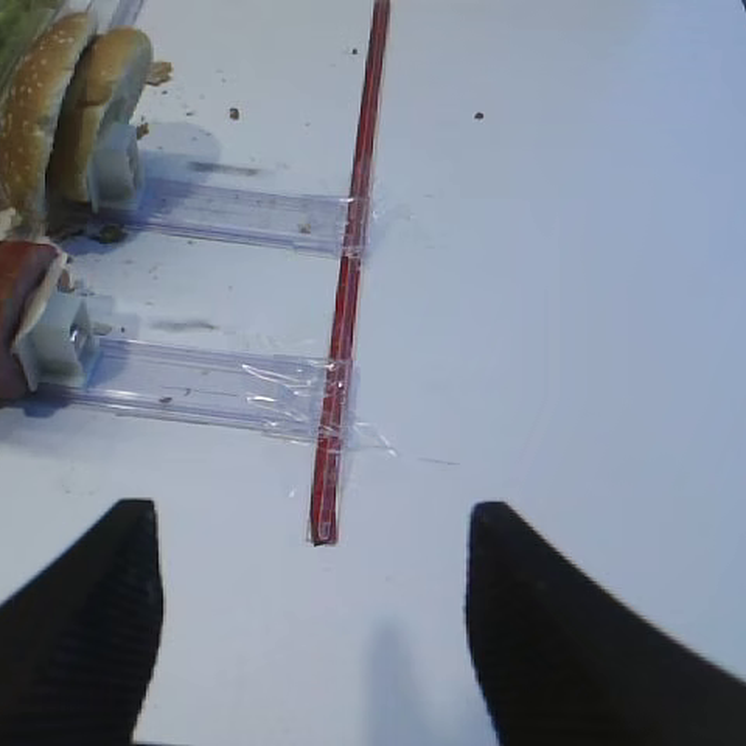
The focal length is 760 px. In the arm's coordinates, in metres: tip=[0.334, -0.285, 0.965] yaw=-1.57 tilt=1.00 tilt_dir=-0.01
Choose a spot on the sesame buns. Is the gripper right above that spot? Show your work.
Sesame buns: pixel (70, 117)
Where the gripper would land: (295, 738)
Gap right in the image ~ -0.101 m
Gap up in the image ~ 0.226 m
Image right, in the arm's axes = (cos(yaw), sin(yaw)) = (cos(-1.57), sin(-1.57)) = (0.001, -1.000)
Image up, in the arm's axes = (-sin(yaw), cos(yaw)) = (1.000, 0.001)
Move = gap right * image right + gap up * image up = -0.101 * (0.001, -1.000) + 0.226 * (1.000, 0.001) = (0.226, 0.101) m
New position = tip + move = (0.334, -0.285) + (0.226, 0.101) = (0.560, -0.184) m
Distance to move = sqrt(0.226**2 + 0.101**2) = 0.248 m
Lined up (within 0.02 m)? 0.248 >= 0.02, so no
